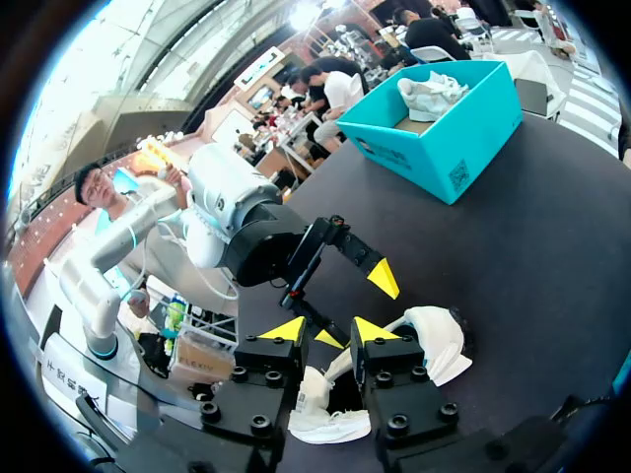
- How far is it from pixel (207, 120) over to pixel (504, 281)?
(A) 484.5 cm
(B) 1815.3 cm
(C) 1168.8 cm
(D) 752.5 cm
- D
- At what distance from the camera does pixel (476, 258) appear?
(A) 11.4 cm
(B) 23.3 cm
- B
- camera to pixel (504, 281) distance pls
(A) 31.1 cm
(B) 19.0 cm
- B
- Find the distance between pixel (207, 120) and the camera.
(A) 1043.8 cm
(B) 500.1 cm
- B
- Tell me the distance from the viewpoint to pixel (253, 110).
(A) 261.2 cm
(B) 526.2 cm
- B
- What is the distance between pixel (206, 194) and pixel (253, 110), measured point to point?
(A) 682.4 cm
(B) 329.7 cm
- A
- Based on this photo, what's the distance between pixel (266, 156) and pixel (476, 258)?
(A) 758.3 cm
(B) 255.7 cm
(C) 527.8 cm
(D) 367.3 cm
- B
